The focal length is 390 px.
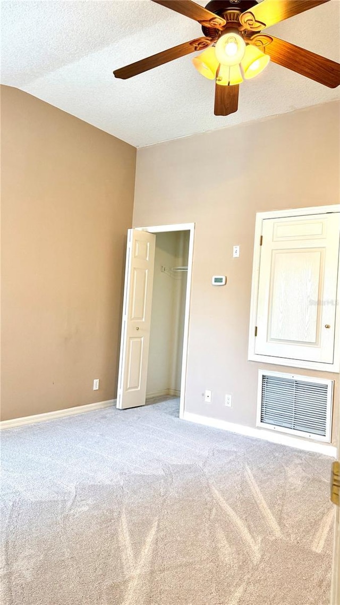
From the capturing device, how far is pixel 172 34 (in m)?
2.74

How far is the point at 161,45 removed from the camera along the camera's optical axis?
288 cm

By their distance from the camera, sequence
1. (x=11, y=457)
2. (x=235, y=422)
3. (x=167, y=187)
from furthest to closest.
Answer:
(x=167, y=187) → (x=235, y=422) → (x=11, y=457)

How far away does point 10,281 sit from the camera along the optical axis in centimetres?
357

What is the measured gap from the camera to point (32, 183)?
3.73 meters

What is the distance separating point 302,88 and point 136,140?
6.74 feet

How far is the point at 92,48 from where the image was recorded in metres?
2.94

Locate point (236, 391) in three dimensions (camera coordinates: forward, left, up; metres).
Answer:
(3.91, -0.67, -0.89)

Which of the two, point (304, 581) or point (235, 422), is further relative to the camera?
point (235, 422)

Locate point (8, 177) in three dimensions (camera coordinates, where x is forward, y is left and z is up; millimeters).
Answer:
(3527, 1465, 1128)

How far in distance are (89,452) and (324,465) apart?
1870 millimetres

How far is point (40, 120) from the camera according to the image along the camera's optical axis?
3.78 meters

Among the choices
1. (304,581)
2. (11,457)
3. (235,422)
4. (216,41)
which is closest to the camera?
(304,581)

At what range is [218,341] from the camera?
4082mm

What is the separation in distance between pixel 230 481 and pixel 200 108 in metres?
3.29

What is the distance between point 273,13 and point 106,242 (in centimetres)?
303

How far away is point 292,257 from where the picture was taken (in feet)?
11.9

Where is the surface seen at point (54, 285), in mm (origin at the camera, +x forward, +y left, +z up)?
(3963, 1176, 170)

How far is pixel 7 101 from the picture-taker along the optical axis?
138 inches

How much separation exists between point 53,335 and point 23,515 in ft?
6.72

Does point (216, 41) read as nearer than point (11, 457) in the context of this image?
Yes

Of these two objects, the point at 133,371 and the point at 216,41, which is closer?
the point at 216,41

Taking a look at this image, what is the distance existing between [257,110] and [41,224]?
7.73ft
